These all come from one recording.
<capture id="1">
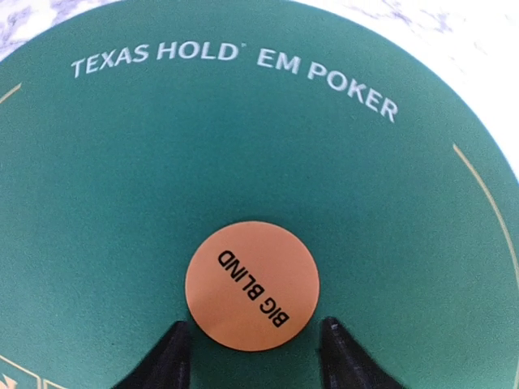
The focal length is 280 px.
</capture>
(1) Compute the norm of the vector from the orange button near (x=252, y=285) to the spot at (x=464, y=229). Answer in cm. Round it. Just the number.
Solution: 11
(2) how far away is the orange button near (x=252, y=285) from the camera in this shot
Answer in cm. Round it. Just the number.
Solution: 10
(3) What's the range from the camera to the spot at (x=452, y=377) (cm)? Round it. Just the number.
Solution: 10
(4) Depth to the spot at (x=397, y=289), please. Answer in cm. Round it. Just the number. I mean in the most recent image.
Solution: 10
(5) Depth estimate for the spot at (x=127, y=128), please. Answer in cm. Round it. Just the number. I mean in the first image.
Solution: 11
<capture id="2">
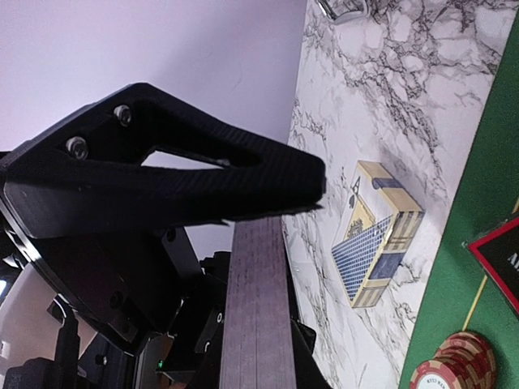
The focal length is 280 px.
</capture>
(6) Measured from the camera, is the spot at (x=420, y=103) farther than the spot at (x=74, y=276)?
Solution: Yes
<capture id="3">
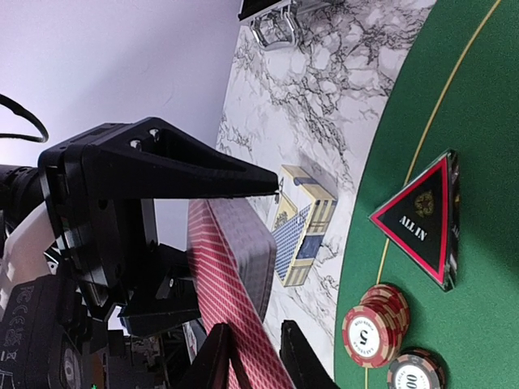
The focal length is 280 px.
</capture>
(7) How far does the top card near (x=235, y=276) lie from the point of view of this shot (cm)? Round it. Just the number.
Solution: 8
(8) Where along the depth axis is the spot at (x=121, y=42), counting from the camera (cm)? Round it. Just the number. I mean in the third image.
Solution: 42
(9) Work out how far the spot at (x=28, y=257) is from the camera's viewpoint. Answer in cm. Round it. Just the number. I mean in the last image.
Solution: 9
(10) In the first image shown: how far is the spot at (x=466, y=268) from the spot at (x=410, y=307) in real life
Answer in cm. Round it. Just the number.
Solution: 4
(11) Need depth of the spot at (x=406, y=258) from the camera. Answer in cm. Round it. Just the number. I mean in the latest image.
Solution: 14
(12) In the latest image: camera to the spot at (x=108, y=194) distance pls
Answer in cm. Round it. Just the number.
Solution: 10
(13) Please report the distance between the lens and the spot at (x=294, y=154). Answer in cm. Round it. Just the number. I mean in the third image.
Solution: 27
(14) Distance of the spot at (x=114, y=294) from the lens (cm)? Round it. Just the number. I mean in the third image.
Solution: 14
